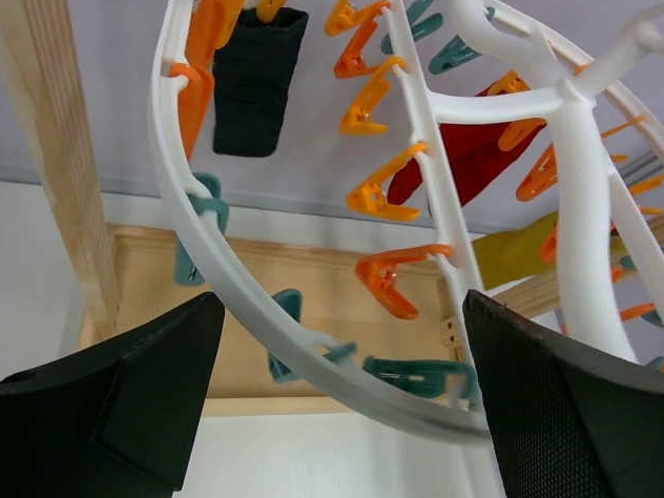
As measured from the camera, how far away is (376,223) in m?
0.770

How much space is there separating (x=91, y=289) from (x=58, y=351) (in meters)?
0.191

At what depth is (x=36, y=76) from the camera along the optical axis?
0.556 feet

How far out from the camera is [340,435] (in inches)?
22.55

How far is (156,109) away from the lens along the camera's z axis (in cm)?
14.5

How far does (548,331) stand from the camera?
0.334 ft

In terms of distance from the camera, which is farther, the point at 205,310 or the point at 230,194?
the point at 230,194

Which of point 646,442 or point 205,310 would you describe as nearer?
point 646,442

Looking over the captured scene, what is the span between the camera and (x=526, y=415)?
9.6cm

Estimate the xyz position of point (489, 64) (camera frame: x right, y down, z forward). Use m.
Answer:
(0.198, -0.233, 0.511)

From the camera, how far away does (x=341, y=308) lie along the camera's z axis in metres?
0.658

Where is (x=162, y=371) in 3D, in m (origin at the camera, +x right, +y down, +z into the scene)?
(-0.043, 0.031, 0.103)

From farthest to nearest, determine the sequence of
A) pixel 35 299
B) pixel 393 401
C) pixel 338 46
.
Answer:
pixel 35 299 > pixel 338 46 > pixel 393 401

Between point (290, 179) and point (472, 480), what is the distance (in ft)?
1.790

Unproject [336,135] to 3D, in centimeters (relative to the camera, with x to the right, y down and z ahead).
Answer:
(0.7, -16.4, 59.0)

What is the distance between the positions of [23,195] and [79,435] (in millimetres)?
628

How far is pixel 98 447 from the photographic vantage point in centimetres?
7.8

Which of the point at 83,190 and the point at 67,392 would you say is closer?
the point at 67,392

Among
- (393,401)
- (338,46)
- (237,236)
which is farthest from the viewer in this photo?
(237,236)

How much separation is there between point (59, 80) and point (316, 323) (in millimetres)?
493

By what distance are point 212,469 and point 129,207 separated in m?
0.382

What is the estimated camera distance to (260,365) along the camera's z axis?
0.572 meters
